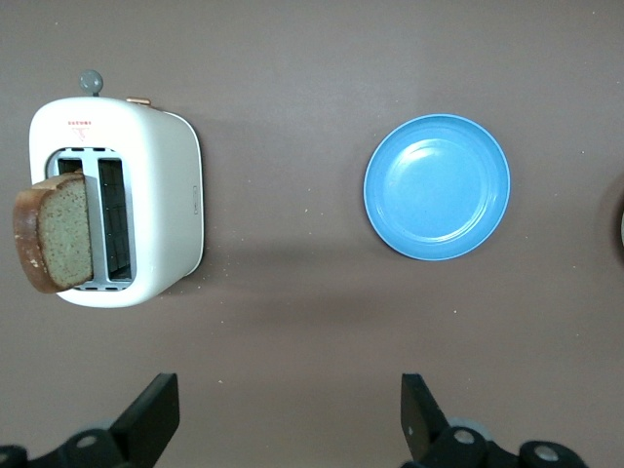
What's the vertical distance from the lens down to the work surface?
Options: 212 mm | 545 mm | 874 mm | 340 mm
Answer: 545 mm
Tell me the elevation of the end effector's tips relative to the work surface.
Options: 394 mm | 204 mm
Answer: 394 mm
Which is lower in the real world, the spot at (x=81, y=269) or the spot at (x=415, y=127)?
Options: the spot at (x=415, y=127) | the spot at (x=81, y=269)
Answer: the spot at (x=415, y=127)
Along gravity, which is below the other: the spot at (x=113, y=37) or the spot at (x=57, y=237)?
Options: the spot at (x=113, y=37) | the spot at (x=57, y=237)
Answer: the spot at (x=113, y=37)
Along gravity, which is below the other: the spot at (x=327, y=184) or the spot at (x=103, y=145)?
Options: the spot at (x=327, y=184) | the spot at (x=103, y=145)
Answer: the spot at (x=327, y=184)
